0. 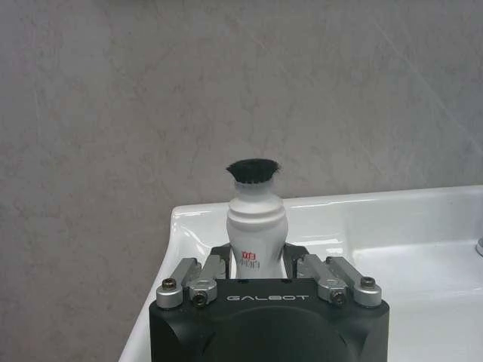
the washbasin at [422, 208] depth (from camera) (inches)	14.9
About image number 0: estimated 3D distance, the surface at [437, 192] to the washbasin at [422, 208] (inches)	1.2
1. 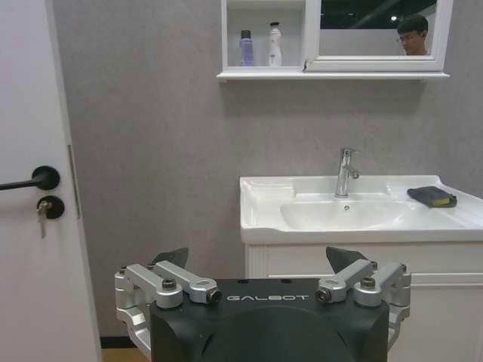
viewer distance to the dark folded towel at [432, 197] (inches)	40.9
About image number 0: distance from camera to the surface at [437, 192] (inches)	15.1
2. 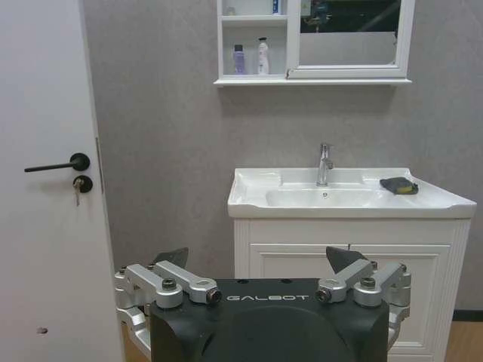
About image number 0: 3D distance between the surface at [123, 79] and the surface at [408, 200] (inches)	15.1
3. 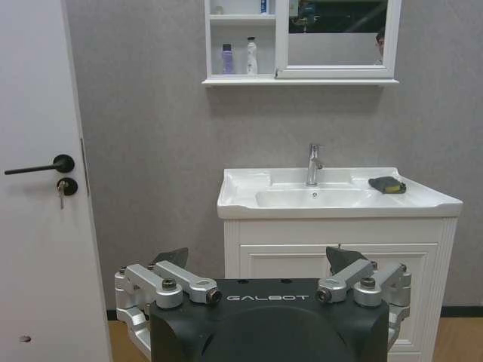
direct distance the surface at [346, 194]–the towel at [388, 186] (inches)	6.6
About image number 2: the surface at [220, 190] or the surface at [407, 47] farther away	surface at [220, 190]
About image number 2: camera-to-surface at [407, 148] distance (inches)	53.7
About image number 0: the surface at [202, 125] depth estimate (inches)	14.3
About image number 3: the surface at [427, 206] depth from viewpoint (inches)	37.7
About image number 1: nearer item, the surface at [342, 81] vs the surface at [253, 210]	surface at [253, 210]
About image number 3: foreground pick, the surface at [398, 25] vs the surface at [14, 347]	surface at [14, 347]
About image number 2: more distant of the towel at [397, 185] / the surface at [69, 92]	towel at [397, 185]
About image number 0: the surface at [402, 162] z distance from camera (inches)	15.2
